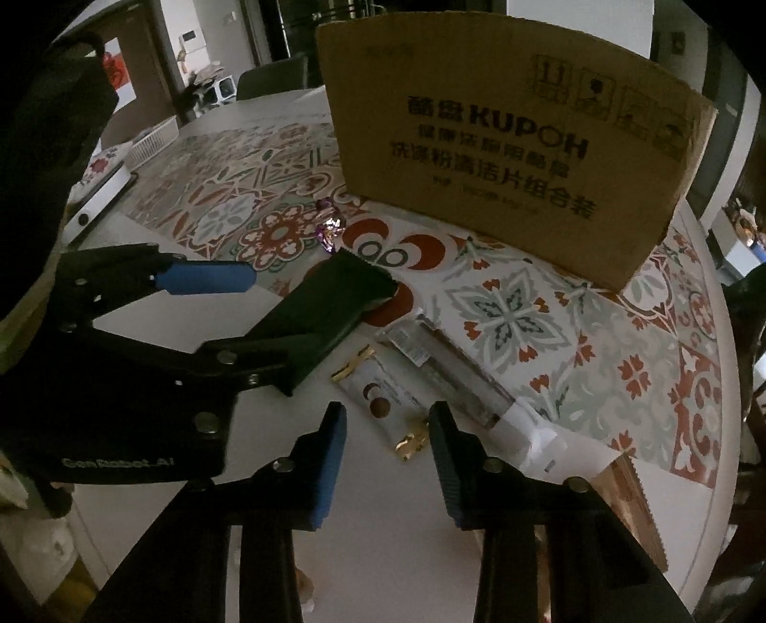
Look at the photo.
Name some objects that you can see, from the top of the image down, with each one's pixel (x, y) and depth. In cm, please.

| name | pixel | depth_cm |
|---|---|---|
| shiny purple wrapped candy | [329, 222] | 20.7 |
| clear plastic snack package | [403, 419] | 12.8 |
| clear plastic snack package | [528, 442] | 10.8 |

